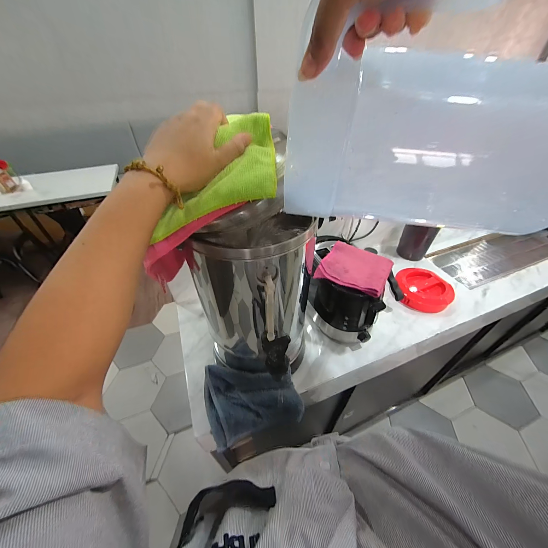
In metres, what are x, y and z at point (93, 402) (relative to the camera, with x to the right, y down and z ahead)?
(-0.165, 0.118, 0.217)

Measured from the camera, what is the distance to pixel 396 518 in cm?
18.7

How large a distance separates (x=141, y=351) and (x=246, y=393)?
144.8 cm

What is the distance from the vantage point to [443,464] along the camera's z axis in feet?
0.687

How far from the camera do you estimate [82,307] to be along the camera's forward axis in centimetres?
19.7

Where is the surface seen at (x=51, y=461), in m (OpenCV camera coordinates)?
(-0.149, 0.125, 0.158)

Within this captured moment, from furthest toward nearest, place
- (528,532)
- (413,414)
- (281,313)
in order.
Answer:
(413,414) > (281,313) > (528,532)

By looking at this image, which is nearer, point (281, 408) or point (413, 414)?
point (281, 408)

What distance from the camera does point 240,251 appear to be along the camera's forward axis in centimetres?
33.7

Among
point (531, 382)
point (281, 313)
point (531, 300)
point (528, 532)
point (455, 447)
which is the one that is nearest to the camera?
point (528, 532)

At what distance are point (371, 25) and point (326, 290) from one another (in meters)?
0.474

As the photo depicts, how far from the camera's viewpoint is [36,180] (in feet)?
6.076

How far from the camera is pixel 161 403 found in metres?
1.389

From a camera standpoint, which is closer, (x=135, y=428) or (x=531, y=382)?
(x=135, y=428)

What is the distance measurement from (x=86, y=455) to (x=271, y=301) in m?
0.232

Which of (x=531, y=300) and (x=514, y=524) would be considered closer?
(x=514, y=524)

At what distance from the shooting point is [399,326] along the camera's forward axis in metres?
0.640

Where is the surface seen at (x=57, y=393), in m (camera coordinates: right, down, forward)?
(-0.171, 0.094, 0.187)

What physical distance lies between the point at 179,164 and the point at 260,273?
0.155m

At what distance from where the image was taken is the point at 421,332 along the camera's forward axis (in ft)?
2.083

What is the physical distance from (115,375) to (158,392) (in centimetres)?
31.6

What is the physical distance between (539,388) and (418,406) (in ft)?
2.800

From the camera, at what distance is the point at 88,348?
0.205m
